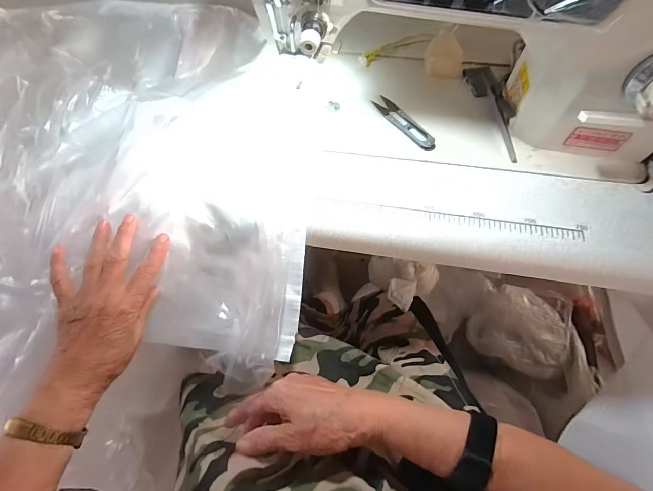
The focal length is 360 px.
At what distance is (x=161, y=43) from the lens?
481 millimetres

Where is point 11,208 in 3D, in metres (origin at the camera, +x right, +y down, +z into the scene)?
(-0.293, -0.035, 0.319)

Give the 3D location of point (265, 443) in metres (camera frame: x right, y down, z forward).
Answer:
(-0.055, 0.176, 0.320)

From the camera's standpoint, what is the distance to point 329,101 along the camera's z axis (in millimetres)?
448

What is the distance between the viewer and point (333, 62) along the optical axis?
47.9 centimetres

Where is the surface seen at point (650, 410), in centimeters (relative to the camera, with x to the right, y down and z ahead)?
(42.2, 21.5, 49.3)

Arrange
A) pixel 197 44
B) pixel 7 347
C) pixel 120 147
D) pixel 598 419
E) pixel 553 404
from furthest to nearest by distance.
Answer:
pixel 553 404 > pixel 598 419 > pixel 197 44 > pixel 120 147 > pixel 7 347

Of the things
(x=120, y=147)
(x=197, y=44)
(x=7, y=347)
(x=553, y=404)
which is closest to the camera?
(x=7, y=347)

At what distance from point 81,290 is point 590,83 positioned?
1.703ft

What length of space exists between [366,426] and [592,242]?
28.2 centimetres

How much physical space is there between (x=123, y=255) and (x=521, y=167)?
433 millimetres

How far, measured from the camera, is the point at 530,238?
0.368m

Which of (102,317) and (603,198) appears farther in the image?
(603,198)

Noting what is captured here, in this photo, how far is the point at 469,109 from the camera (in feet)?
1.453

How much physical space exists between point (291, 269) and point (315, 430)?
154mm

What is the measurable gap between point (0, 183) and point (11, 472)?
239 millimetres

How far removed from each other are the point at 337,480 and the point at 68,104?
46.3cm

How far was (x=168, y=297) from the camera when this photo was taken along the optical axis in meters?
0.408

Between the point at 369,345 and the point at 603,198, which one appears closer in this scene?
the point at 603,198

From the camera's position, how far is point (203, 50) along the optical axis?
442 mm

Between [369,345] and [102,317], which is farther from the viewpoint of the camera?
[369,345]

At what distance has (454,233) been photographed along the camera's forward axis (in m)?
0.374

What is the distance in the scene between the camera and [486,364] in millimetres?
919
